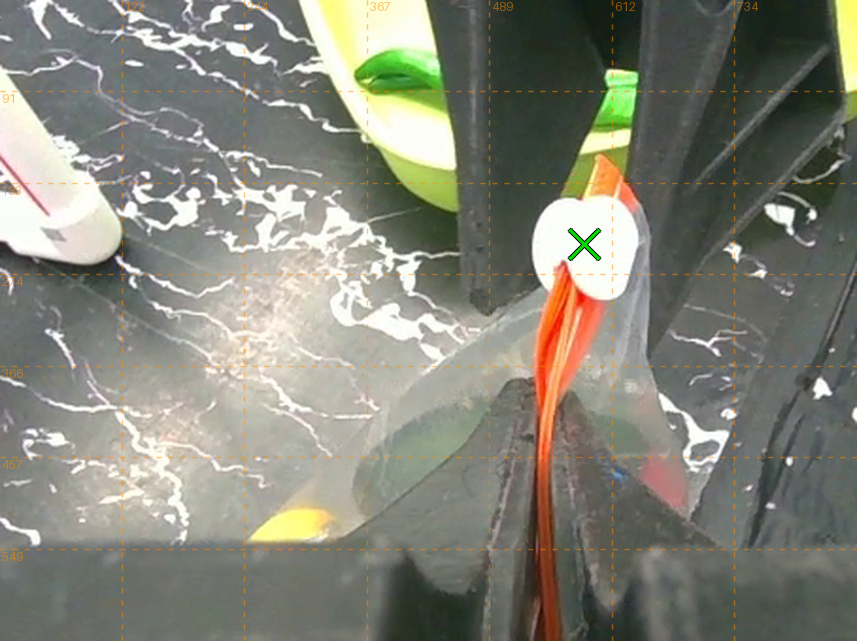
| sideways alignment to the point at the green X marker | 7 millimetres to the right. |
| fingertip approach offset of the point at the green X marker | 5 millimetres. |
